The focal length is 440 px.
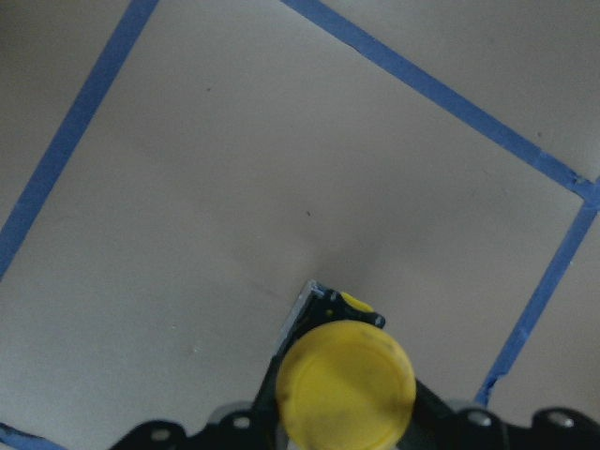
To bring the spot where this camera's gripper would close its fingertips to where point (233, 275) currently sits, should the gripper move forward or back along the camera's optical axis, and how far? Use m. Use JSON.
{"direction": "forward", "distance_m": 0.048}

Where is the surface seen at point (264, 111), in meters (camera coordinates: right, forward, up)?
(-0.018, 0.206, 0.054)

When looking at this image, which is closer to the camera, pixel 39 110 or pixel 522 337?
pixel 39 110

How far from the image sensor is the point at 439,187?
218 millimetres

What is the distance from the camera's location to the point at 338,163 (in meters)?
0.212

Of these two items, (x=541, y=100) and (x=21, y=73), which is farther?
(x=541, y=100)

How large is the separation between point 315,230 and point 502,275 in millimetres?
100

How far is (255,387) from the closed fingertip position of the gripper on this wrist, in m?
0.067

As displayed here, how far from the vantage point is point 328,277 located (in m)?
0.214

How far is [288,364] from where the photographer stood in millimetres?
130

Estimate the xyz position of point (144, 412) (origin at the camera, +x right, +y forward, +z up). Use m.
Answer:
(-0.075, 0.207, -0.089)

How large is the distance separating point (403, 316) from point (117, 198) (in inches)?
5.87

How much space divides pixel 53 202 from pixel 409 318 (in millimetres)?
178

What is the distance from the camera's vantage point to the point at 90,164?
198 millimetres

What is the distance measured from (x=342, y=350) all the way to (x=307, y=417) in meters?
0.021

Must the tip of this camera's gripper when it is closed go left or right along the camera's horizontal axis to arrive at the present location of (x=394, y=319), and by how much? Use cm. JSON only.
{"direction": "right", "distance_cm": 3.5}

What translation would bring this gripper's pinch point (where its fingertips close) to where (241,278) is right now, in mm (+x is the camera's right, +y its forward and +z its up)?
(-41, 49, 32)

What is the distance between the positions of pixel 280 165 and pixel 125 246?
81 millimetres

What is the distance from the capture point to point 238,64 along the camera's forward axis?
20.3 cm

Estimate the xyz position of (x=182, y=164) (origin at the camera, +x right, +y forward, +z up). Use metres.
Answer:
(-0.056, 0.203, 0.028)

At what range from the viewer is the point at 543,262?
0.228m

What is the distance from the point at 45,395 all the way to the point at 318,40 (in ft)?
0.686

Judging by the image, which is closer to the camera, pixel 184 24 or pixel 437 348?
pixel 184 24

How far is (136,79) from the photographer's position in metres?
0.198

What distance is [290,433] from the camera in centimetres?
12.4
